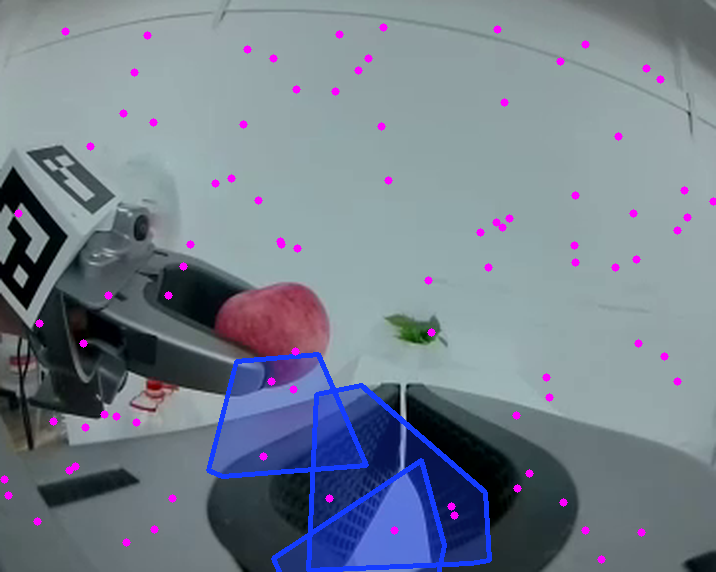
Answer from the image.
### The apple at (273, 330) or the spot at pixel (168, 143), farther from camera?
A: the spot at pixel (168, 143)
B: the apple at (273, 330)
A

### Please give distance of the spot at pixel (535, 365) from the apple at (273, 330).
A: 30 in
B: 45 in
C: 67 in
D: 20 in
B

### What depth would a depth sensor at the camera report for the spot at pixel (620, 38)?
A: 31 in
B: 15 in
A

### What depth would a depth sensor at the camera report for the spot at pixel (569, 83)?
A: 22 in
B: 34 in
B

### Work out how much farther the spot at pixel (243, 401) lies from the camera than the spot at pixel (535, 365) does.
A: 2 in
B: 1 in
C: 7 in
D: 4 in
C

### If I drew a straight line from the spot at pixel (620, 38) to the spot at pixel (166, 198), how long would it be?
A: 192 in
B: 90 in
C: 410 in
B

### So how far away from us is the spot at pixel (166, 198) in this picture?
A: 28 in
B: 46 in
B

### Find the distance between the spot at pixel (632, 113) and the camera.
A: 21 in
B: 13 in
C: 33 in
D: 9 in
C

